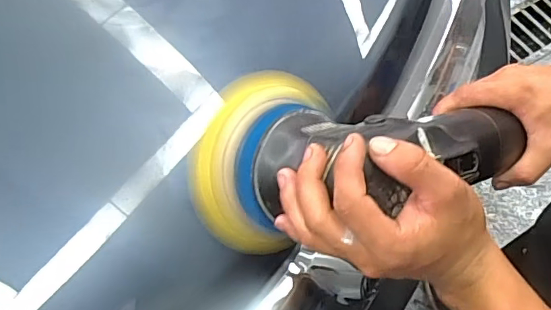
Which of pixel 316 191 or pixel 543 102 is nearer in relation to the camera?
pixel 316 191

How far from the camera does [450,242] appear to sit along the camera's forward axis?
0.946 feet

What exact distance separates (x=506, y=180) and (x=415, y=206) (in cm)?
16.5

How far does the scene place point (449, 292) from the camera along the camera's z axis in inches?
12.45

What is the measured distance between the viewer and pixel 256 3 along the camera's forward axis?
1.565 ft

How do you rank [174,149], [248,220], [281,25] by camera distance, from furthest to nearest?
[174,149] → [281,25] → [248,220]

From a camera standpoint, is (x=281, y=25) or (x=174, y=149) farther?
(x=174, y=149)

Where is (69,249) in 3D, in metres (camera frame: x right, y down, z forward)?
(-0.330, 0.152, 0.758)

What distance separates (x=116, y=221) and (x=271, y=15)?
465 millimetres

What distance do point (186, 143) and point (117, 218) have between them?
0.551 feet

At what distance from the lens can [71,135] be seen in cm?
117.3

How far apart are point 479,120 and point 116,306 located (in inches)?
19.45

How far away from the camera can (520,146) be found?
1.302 ft

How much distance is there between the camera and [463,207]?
0.287 meters

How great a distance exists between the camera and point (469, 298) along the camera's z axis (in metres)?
0.305

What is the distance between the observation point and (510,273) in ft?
0.973

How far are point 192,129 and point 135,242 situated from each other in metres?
0.215

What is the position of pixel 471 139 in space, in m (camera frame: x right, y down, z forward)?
(0.148, -0.011, 0.357)

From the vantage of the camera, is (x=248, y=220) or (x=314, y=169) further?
(x=248, y=220)

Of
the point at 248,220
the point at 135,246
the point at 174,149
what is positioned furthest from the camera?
the point at 174,149

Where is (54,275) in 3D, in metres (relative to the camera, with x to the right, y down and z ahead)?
(-0.338, 0.184, 0.723)

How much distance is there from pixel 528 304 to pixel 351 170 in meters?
0.135

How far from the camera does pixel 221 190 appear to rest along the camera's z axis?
36.3cm
